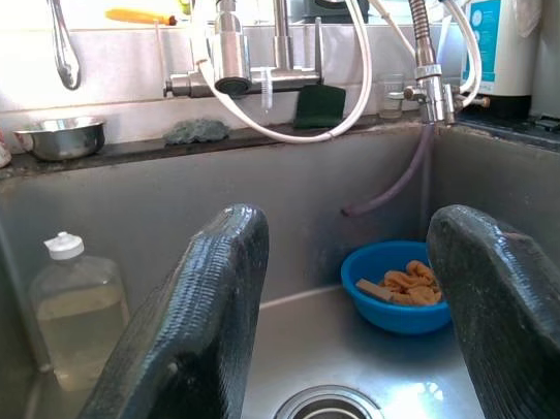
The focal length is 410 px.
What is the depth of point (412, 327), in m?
0.474
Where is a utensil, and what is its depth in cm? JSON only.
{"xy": [66, 59], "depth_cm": 43.4}
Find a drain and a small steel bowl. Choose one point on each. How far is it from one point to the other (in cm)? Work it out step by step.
Drain: pixel (325, 412), depth ≈ 40.2 cm
Small steel bowl: pixel (53, 140), depth ≈ 39.3 cm
Difference in the image plane ≈ 37.4 cm
Depth difference = 40.2 - 39.3 = 0.9 cm
Straight-line distance = √(difference in the image plane² + depth difference²) = √(37.4² + 0.9²) = 37.4 cm
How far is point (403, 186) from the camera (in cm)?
57.3
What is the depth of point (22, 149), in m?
0.424
